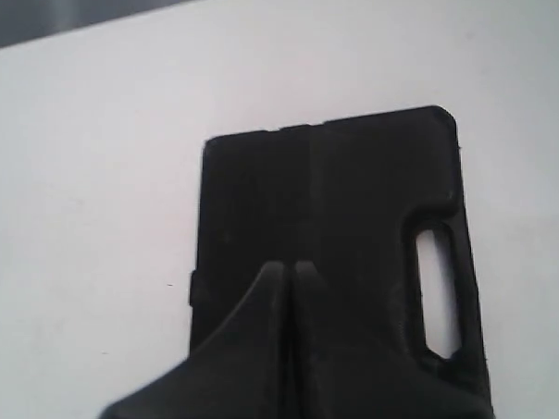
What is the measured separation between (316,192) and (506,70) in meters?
0.202

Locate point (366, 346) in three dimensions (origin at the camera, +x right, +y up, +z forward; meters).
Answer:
(0.015, -0.023, 0.077)

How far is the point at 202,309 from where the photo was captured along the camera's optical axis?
373mm

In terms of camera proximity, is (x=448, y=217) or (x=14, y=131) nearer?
(x=448, y=217)

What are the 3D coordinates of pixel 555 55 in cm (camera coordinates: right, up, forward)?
(23.4, 13.1, 38.5)

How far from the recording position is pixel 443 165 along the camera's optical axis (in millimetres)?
336

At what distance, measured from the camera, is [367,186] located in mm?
348

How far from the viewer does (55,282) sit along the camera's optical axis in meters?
0.476

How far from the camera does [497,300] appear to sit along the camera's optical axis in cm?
35.1

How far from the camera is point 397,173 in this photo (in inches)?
13.56

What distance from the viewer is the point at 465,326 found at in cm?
32.4

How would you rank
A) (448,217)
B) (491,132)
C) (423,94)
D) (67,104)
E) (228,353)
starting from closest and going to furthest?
(228,353)
(448,217)
(491,132)
(423,94)
(67,104)

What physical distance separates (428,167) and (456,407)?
0.302m

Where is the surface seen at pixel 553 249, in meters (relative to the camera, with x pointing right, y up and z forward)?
(0.208, -0.030, 0.348)

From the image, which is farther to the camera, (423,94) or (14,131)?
(14,131)

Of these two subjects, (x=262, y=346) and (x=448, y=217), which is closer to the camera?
(x=262, y=346)

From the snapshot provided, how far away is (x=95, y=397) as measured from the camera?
42.6 cm

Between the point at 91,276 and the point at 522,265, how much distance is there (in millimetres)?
393

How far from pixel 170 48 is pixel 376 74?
0.780 feet

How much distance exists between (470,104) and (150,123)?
323 mm

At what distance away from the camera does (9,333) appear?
47.4cm

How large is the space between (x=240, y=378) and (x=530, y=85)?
0.408m

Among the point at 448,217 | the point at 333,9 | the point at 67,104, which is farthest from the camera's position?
the point at 67,104
